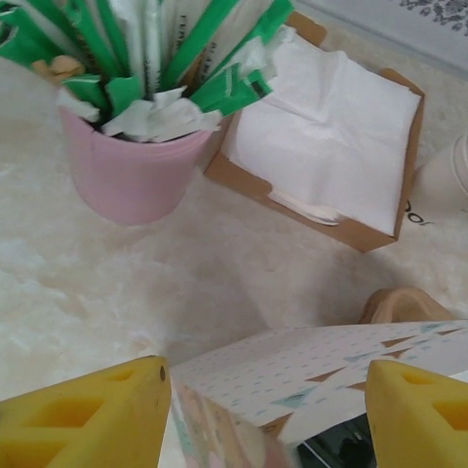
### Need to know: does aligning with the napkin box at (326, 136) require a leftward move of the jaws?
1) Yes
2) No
2

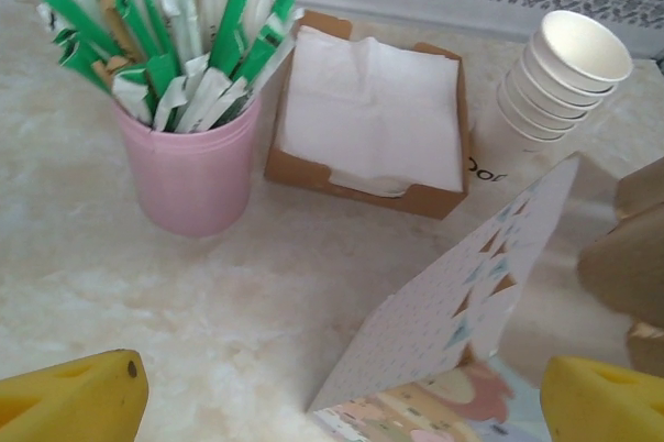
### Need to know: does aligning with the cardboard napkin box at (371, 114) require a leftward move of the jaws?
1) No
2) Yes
1

